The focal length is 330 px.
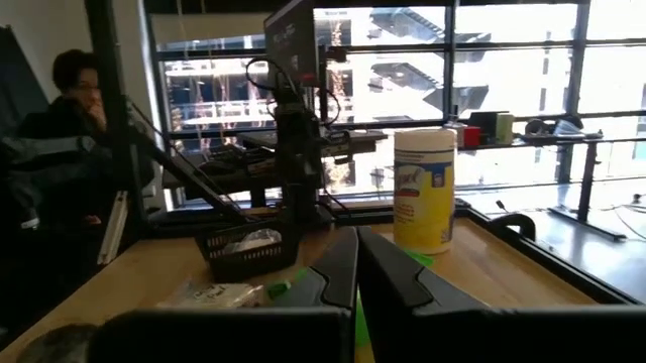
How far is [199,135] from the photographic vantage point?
343.1 cm

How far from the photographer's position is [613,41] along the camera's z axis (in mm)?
3365

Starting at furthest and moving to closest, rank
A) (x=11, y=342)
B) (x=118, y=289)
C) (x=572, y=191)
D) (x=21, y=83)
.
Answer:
(x=572, y=191) → (x=21, y=83) → (x=118, y=289) → (x=11, y=342)

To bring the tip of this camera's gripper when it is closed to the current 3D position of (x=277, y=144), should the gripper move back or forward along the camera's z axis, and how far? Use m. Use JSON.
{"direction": "forward", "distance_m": 0.434}

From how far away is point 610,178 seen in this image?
3193 mm

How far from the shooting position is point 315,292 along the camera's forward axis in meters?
0.063

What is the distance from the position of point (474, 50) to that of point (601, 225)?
204.5 cm

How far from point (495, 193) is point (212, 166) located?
326.3cm

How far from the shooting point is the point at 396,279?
69 mm

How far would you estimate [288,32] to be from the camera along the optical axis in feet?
4.075

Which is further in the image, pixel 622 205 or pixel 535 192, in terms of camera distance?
pixel 535 192

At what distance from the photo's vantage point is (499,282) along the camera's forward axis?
473mm

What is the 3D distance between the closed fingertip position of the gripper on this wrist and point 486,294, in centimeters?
41.4

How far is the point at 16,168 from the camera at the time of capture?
68.4cm

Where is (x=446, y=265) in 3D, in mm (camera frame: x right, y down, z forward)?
(190, 137, 530)

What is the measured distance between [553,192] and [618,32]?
175.9 centimetres

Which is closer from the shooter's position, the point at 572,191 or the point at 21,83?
the point at 21,83

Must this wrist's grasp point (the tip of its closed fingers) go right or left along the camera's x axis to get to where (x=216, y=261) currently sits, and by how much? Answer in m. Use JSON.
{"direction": "left", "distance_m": 0.178}

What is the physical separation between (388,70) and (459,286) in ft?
10.996

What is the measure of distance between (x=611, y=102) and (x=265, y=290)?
4453 millimetres

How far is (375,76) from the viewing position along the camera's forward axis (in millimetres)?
3514

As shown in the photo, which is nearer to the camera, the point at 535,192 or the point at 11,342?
the point at 11,342

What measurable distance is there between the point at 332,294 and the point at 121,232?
2.330 ft

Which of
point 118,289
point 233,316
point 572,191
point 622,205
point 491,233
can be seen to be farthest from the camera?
point 572,191

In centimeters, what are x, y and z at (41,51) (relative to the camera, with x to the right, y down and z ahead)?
(-240.6, -108.3, 270.8)

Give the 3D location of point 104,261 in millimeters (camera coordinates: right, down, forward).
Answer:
(-408, 146, 588)

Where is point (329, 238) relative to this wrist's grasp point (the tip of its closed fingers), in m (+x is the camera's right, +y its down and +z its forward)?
(-0.011, 0.097, 0.554)
